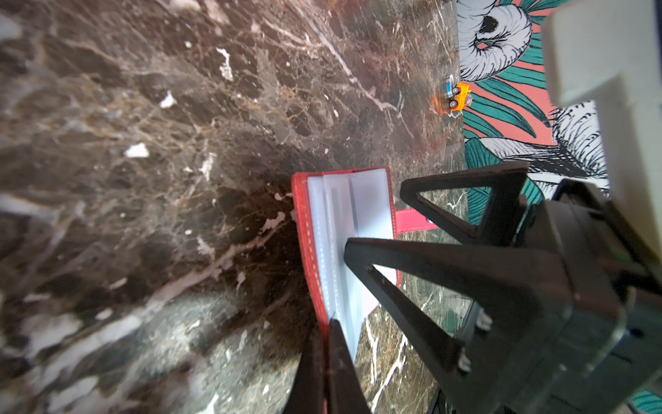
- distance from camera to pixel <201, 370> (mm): 90
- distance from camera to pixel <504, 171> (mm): 147
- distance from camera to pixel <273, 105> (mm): 121
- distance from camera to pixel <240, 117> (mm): 106
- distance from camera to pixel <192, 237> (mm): 89
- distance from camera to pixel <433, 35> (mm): 379
